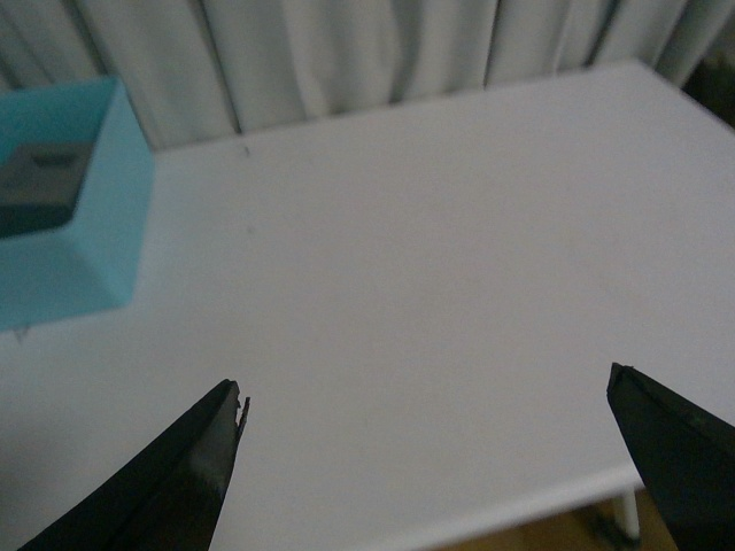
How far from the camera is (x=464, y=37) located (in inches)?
21.32

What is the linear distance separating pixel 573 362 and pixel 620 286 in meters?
0.094

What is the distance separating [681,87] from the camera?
0.671 metres

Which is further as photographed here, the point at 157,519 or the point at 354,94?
the point at 354,94

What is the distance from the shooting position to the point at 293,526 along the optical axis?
11.56 inches

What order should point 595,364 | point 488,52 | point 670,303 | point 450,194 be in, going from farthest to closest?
point 488,52 → point 450,194 → point 670,303 → point 595,364

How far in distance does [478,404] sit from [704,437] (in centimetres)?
27.2

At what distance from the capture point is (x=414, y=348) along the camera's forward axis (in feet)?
1.213

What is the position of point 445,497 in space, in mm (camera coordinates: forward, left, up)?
(299, -50, -142)

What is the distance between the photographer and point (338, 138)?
55.5 cm

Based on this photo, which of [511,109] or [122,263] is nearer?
[122,263]

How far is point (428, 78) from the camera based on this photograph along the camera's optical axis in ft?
1.898

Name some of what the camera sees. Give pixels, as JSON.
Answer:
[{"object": "pale leg", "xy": [631, 520]}]

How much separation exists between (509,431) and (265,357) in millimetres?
195

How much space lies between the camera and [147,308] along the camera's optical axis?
1.344ft

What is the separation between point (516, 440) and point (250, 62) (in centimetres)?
45.9

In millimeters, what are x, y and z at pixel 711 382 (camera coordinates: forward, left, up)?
(337, -256, -76)

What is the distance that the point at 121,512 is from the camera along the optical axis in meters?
0.064
